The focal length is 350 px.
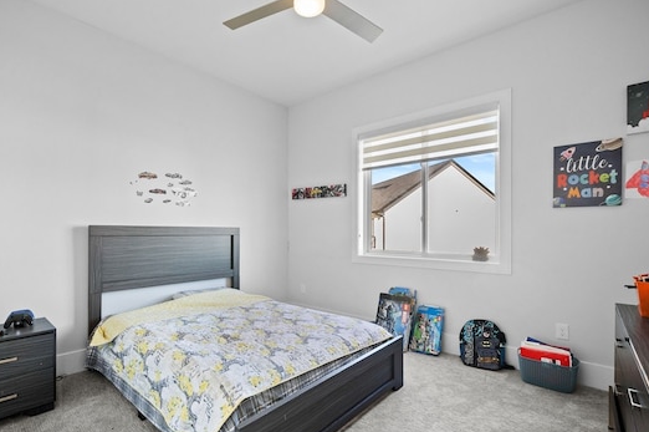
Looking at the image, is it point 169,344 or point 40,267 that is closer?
point 169,344

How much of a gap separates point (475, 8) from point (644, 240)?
2055mm

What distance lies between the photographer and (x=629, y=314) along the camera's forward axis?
1841 millimetres

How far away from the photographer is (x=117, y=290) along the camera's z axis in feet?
9.54

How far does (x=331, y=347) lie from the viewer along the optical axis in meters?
2.13

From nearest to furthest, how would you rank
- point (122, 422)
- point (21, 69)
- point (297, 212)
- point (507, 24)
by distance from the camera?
point (122, 422) < point (21, 69) < point (507, 24) < point (297, 212)

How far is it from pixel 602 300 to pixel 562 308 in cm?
25

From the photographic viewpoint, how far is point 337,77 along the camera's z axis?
158 inches

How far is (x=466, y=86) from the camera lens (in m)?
3.37

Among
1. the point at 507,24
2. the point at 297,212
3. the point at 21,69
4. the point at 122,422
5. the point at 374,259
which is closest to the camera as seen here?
the point at 122,422

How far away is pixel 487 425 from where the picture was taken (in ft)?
7.03

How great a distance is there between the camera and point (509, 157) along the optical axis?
10.2ft

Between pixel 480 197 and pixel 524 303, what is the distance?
3.34 ft

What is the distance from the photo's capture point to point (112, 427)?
6.44 ft

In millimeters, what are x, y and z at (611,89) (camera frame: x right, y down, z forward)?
(2025, -893, 2703)

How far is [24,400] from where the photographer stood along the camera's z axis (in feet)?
6.51

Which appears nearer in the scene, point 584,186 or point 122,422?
point 122,422

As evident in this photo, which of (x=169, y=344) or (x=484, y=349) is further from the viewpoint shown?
(x=484, y=349)

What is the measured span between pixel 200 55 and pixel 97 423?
124 inches

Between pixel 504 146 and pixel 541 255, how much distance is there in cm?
96

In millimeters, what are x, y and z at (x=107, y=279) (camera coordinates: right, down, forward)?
(-1828, 535, 2844)

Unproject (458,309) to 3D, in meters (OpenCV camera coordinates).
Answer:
(1.23, 0.87, 3.34)

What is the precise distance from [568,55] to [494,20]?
24.6 inches
